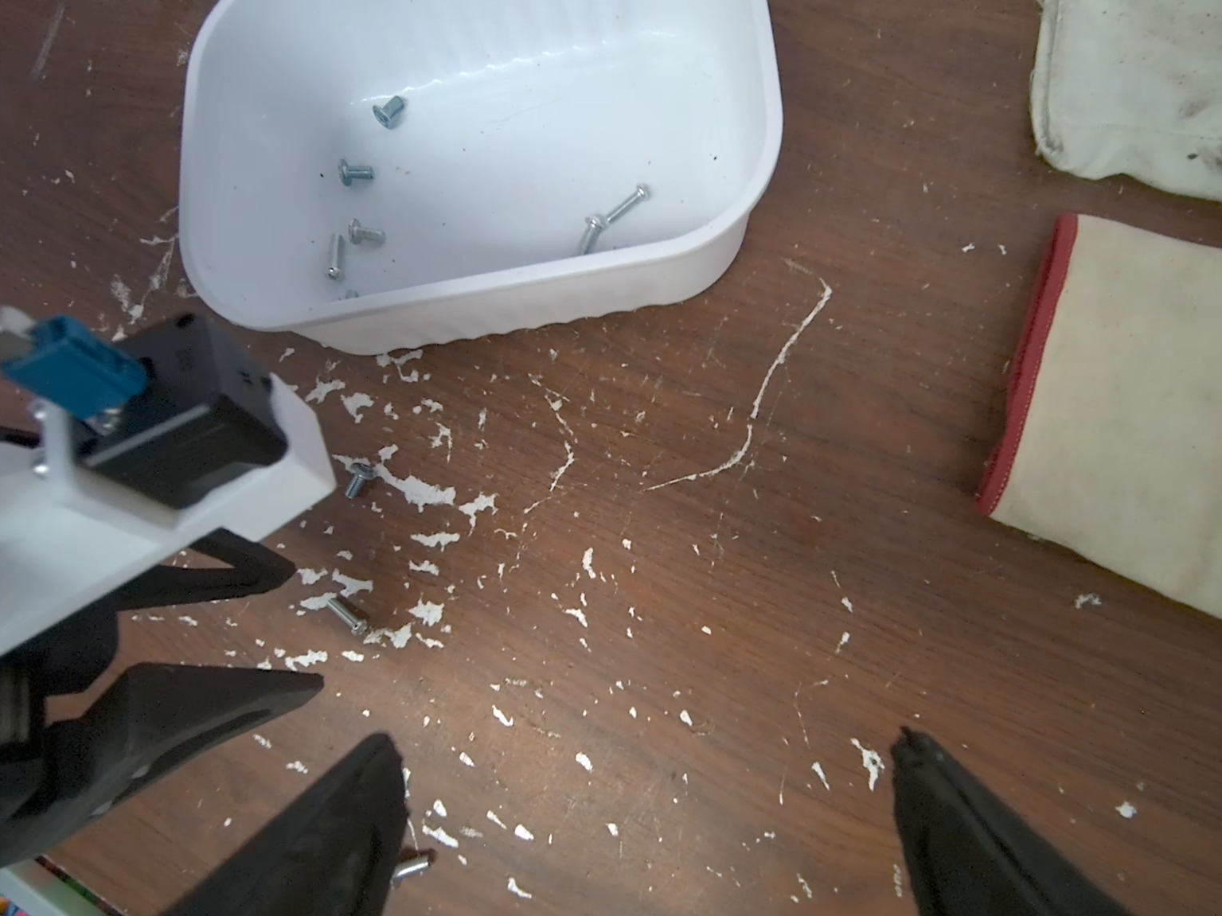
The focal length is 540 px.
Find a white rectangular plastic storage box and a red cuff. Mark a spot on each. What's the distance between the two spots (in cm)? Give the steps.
White rectangular plastic storage box: pixel (534, 309), depth ≈ 22.9 cm
Red cuff: pixel (1197, 462), depth ≈ 20.0 cm
Offset across the image ≈ 26.1 cm
Depth offset = 22.9 - 20.0 = 2.9 cm
Distance = √(offset across the image² + depth offset²) = √(26.1² + 2.9²) = 26.3 cm
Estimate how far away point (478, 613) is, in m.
0.245
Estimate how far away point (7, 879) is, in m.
0.254
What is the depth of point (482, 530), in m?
0.251
